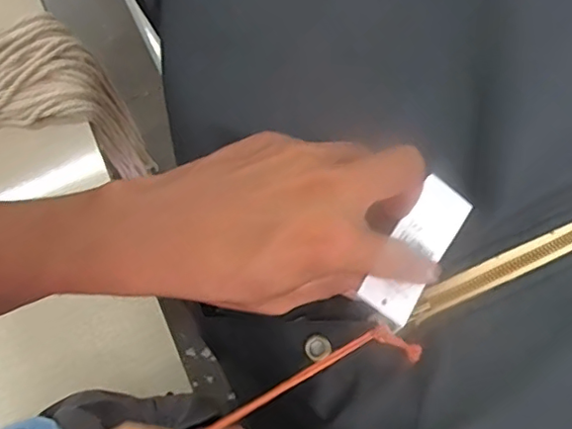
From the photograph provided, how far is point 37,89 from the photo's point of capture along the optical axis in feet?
2.325

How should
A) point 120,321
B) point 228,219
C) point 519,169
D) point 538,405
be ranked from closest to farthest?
point 228,219 < point 538,405 < point 519,169 < point 120,321

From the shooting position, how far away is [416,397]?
0.988 feet

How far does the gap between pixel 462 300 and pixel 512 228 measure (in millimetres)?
51

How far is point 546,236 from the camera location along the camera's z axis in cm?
32.7

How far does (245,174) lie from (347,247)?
5.6cm

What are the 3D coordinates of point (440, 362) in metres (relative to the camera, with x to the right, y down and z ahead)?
(0.082, 0.079, 0.305)

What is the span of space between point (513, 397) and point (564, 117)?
165 millimetres

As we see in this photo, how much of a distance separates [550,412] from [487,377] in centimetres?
3.5

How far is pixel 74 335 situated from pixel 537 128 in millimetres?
527

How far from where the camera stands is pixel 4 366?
0.626 metres

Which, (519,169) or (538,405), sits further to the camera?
(519,169)

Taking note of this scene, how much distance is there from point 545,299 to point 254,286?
0.553 feet

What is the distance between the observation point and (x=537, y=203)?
1.082 ft

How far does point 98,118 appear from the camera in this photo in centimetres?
72.6

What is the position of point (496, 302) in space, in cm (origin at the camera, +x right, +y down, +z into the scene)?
(11.6, 4.9, 31.7)

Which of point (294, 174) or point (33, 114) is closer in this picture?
point (294, 174)

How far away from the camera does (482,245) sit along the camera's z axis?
0.325m

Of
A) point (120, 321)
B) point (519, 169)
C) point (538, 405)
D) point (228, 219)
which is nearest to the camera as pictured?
point (228, 219)

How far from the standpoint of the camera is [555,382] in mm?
297

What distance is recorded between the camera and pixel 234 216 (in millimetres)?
246

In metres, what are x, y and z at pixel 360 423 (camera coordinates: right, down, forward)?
(0.040, 0.112, 0.307)
